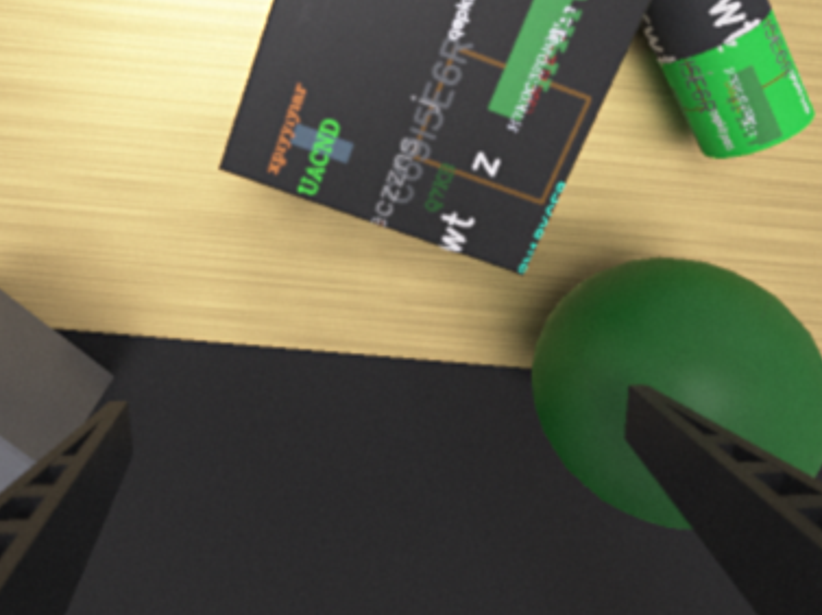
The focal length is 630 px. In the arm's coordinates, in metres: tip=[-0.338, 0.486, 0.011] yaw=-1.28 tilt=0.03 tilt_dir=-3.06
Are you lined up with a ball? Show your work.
Ball: at (690, 358)
Where the gripper would land: (357, 291)
Error right in the picture ≈ 0.067 m
Error up in the picture ≈ 0.005 m, ignoring height (the point only appears below the landing spot because of the viewpoint)
Picture right, in the arm's axes = (cos(yaw), sin(yaw)) = (cos(-1.28), sin(-1.28)) = (0.287, -0.958)
Picture up, in the arm's axes = (-sin(yaw), cos(yaw)) = (0.958, 0.287)
Move = error right · picture right + error up · picture up = 0.067 · (0.287, -0.958) + 0.005 · (0.958, 0.287) = (0.024, -0.063) m
New position = tip + move = (-0.338, 0.486) + (0.024, -0.063) = (-0.314, 0.423) m
Distance to move = √(0.024² + (-0.063)²) = 0.067 m
Lined up (within 0.02 m)? 0.067 ≥ 0.02, so no
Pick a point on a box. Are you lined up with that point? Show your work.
Box: at (450, 25)
Where the gripper would land: (357, 291)
Error right in the picture ≈ 0.016 m
Error up in the picture ≈ 0.075 m
Picture right, in the arm's axes = (cos(yaw), sin(yaw)) = (cos(-1.28), sin(-1.28)) = (0.287, -0.958)
Picture up, in the arm's axes = (-sin(yaw), cos(yaw)) = (0.958, 0.287)
Move = error right · picture right + error up · picture up = 0.016 · (0.287, -0.958) + 0.075 · (0.958, 0.287) = (0.076, 0.006) m
New position = tip + move = (-0.338, 0.486) + (0.076, 0.006) = (-0.262, 0.492) m
Distance to move = √(0.076² + 0.006²) = 0.076 m
Lined up (within 0.02 m)? 0.076 ≥ 0.02, so no
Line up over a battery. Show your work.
Battery: at (724, 51)
Where the gripper would land: (357, 291)
Error right in the picture ≈ 0.086 m
Error up in the picture ≈ 0.068 m
Picture right, in the arm's axes = (cos(yaw), sin(yaw)) = (cos(-1.28), sin(-1.28)) = (0.287, -0.958)
Picture up, in the arm's axes = (-sin(yaw), cos(yaw)) = (0.958, 0.287)
Move = error right · picture right + error up · picture up = 0.086 · (0.287, -0.958) + 0.068 · (0.958, 0.287) = (0.090, -0.063) m
New position = tip + move = (-0.338, 0.486) + (0.090, -0.063) = (-0.248, 0.423) m
Distance to move = √(0.090² + (-0.063)²) = 0.110 m
Lined up before the move (within 0.02 m)? 0.110 ≥ 0.02, so no
